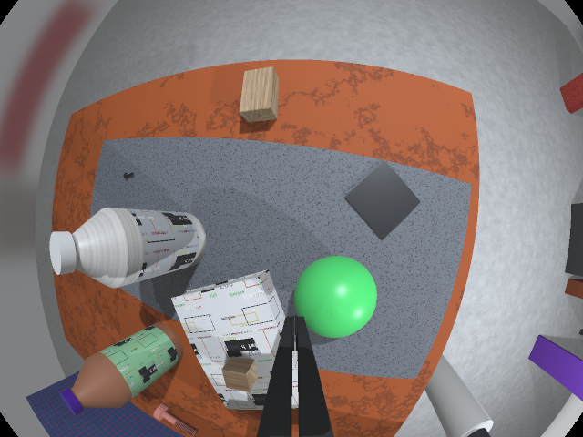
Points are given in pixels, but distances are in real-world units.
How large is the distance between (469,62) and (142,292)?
6.384 feet

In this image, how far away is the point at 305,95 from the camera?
0.739 ft

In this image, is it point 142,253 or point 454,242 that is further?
point 454,242

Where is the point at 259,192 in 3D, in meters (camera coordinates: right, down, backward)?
(-0.035, -0.028, -0.232)

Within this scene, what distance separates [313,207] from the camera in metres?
0.222

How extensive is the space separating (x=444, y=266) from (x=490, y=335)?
4.654ft

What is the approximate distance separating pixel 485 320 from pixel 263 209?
4.814ft

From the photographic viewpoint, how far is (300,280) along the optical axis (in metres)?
0.174

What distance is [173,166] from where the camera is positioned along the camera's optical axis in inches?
10.02

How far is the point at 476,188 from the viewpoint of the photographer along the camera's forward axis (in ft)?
0.617

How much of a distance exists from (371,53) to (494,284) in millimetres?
1543

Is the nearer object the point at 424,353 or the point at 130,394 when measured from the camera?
the point at 130,394

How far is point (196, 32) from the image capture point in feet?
3.965

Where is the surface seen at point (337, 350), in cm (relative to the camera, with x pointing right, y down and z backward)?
(5.3, 15.0, -21.4)

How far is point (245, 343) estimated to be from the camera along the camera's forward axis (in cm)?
19.9

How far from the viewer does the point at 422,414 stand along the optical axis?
86.4cm

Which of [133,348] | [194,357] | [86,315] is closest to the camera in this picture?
[133,348]
